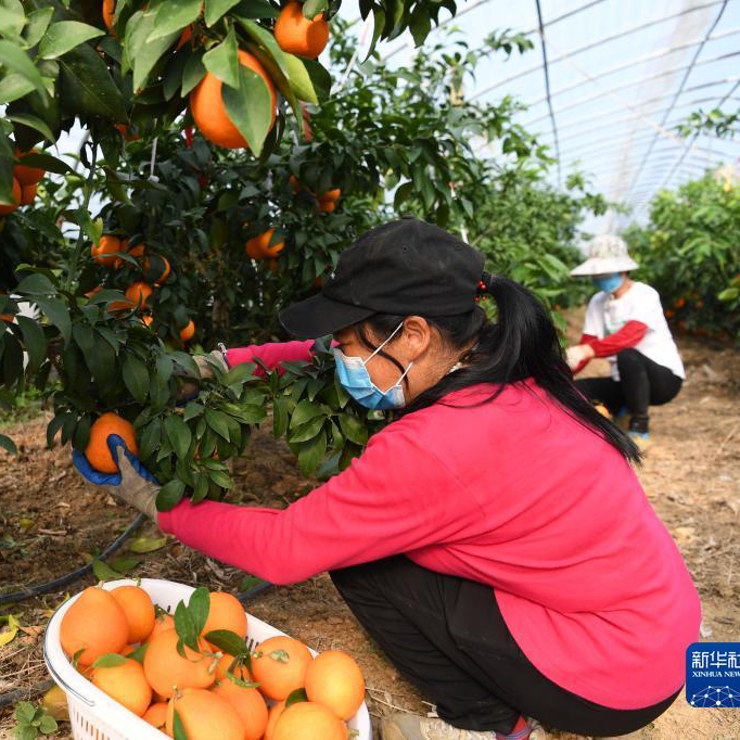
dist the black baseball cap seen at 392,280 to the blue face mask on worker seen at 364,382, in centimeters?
Straight line: 18.4 cm.

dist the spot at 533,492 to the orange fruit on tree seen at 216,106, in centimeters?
Straight line: 62.4 cm.

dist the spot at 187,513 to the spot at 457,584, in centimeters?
Straight line: 39.1 cm.

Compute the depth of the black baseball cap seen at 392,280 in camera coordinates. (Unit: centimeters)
The depth is 123.8 cm.

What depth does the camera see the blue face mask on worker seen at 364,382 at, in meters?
1.363 m.

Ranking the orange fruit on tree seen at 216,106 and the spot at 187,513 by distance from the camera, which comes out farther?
That's the spot at 187,513.

